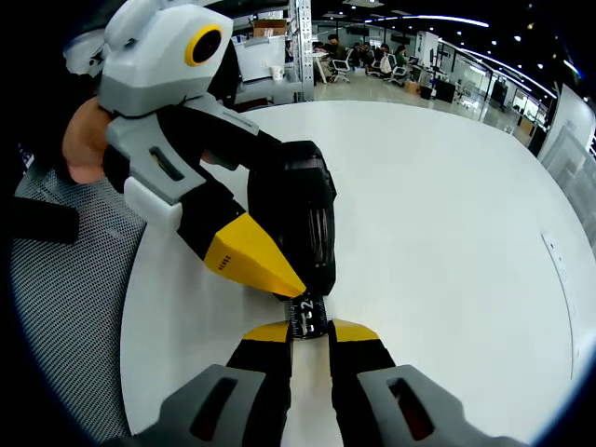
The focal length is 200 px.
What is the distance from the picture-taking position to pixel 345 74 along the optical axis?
10.260ft

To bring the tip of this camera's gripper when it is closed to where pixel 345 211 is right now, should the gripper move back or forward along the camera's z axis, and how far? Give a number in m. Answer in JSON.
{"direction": "forward", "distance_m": 0.058}

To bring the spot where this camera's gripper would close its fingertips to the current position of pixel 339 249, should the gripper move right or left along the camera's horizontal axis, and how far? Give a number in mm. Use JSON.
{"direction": "right", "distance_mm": 24}

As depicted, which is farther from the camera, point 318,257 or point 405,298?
point 405,298

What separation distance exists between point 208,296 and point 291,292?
8.9 cm

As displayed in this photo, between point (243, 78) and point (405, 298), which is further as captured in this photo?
point (243, 78)

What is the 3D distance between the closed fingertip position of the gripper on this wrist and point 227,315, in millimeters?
62

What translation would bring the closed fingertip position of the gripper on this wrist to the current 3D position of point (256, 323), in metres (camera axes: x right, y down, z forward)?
(-0.038, 0.006, 0.001)

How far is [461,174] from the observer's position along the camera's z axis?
0.219 m

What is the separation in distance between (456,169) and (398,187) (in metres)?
0.138

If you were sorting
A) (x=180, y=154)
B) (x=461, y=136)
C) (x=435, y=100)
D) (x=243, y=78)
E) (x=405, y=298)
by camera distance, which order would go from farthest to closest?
(x=435, y=100)
(x=243, y=78)
(x=461, y=136)
(x=405, y=298)
(x=180, y=154)

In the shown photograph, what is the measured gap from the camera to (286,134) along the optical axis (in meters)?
0.287

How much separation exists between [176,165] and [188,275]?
11.5 centimetres

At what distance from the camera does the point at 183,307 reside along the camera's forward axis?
0.435 feet

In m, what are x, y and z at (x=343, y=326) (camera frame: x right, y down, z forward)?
(0.020, 0.052, 0.095)

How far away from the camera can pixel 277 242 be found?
9.7 cm

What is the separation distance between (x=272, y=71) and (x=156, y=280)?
1.093 meters

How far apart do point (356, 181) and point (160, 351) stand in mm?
256

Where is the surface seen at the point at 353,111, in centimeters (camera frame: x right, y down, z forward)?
(10.0, -24.3, 34.8)

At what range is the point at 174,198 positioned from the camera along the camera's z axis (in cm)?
6.6

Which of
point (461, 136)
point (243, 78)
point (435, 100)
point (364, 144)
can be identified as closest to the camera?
point (364, 144)

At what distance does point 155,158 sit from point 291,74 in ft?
3.854

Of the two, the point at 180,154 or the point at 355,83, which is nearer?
the point at 180,154

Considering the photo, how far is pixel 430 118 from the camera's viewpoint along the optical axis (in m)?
0.351

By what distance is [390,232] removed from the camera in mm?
166

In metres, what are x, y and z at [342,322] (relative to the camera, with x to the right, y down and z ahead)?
(0.021, 0.052, 0.100)

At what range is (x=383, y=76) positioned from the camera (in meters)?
3.260
